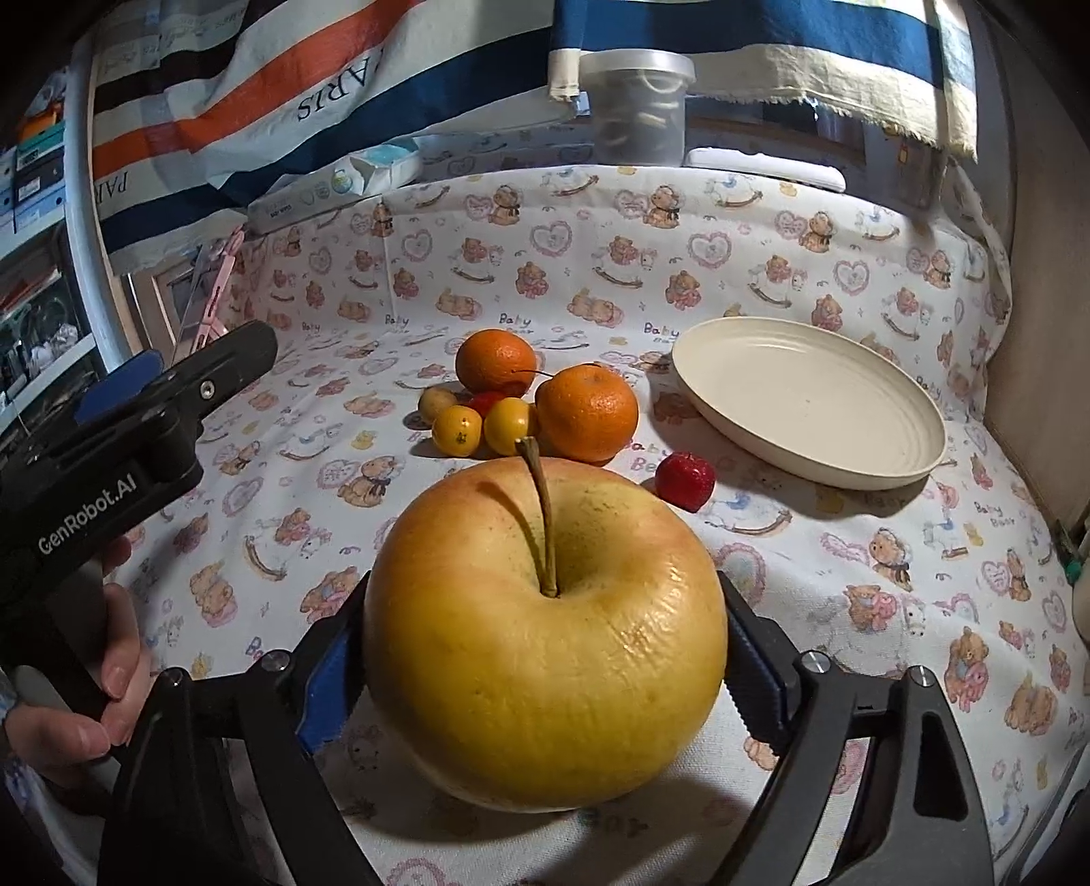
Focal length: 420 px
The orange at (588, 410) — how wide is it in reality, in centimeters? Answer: About 4.7 cm.
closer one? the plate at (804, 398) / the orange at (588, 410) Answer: The orange is in front.
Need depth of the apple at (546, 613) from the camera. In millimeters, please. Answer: Somewhere near 72 mm.
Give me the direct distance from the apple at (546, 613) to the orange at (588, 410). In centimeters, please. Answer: My estimate is 13.2 cm.
